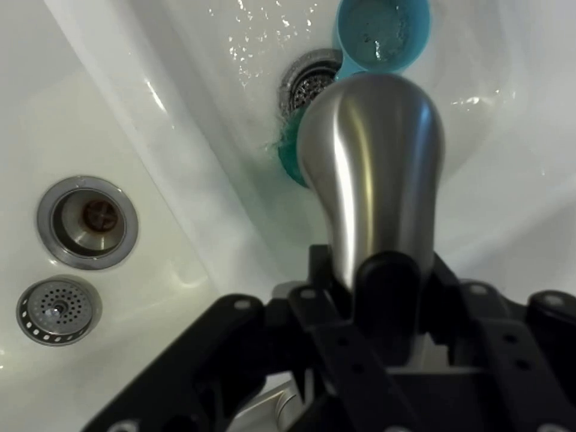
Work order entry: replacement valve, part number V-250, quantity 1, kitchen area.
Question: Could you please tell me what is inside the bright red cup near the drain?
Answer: The cup near the drain is blue rather than red, and it seems to hold a little clear liquid.

Question: the surface at <346, 222> further than 310 mm from cam
(Y/N)
Answer: N.

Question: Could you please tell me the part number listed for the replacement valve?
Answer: The part number listed for the replacement valve is V-250.

Question: For my depth test, please say which of the surface at <226, 42> and the brushed-metal spout at <374, 156> is the farther object. Reply in plain English.
Answer: The surface at <226, 42> is further away.

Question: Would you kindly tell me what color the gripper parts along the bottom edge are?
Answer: Mostly black.

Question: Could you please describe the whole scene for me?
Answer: The photo looks down into a white sink with two basins, each with a metal drain. A brushed-metal spout extends over one basin, where a small cup with a handle and a teal item lie near the drain. A loose metal strainer sits in the other basin, and part of a gripper fills the bottom edge.

